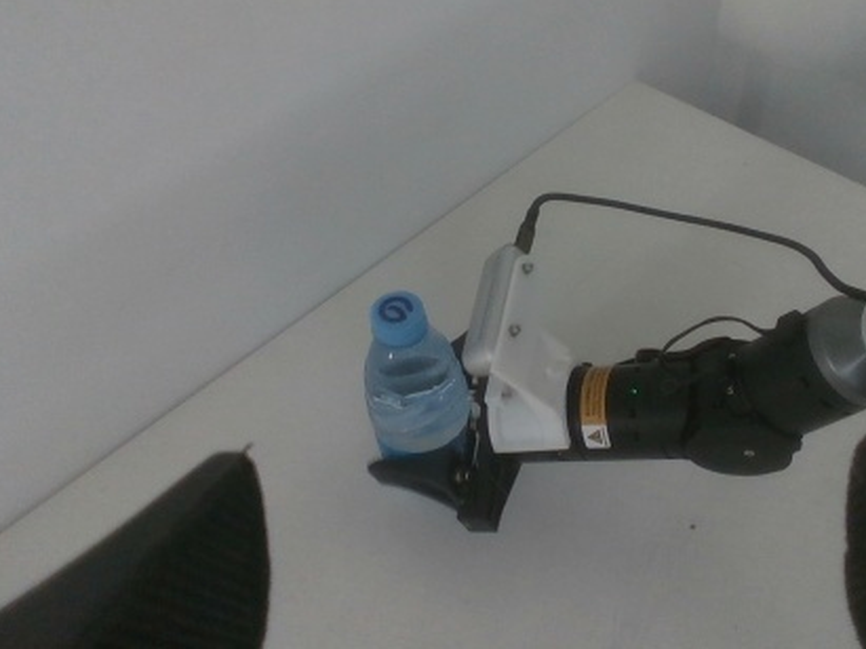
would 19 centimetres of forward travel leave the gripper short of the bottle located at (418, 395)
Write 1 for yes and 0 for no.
1
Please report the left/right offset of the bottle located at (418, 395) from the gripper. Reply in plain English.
The left/right displacement of the bottle located at (418, 395) relative to the tool tip is 6.5 centimetres to the left.
